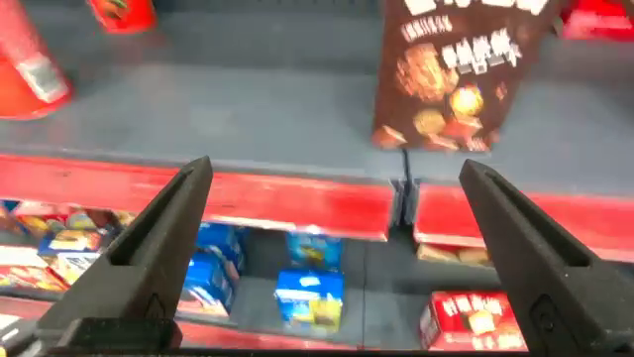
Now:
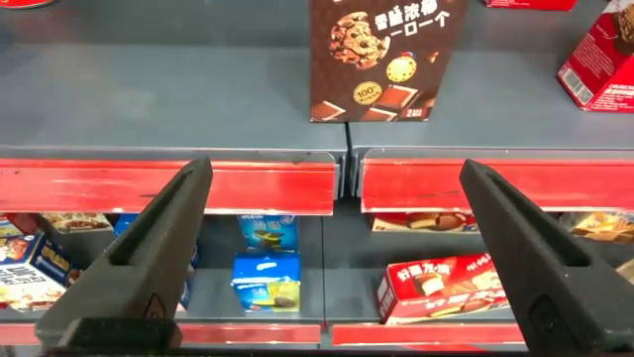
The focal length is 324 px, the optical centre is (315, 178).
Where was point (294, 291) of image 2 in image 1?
[335, 309]
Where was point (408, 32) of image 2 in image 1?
[478, 71]
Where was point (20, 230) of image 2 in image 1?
[94, 224]
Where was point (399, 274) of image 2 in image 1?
[445, 304]
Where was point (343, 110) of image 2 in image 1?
[404, 139]
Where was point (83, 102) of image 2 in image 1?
[168, 117]
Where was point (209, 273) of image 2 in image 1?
[254, 282]
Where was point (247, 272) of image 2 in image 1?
[290, 285]
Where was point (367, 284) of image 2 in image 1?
[409, 311]
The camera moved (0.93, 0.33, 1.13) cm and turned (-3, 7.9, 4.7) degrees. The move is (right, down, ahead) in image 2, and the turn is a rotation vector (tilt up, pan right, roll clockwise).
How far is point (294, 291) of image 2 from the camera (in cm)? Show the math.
Match in image 1: (335, 309)
Lens distortion: small
Without the rotation = (335, 309) rotated by (3, -7.9, -4.7) degrees = (300, 289)
Shift in x = 300 − 294 = 6 px, too small to triangulate
Depth ≈ 48.1 cm
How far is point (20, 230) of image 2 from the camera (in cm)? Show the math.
Match in image 1: (94, 224)
Lens distortion: small
Without the rotation = (94, 224) rotated by (3, -7.9, -4.7) degrees = (28, 233)
Shift in x = 28 − 20 = 8 px, too small to triangulate
Depth ≈ 57.4 cm
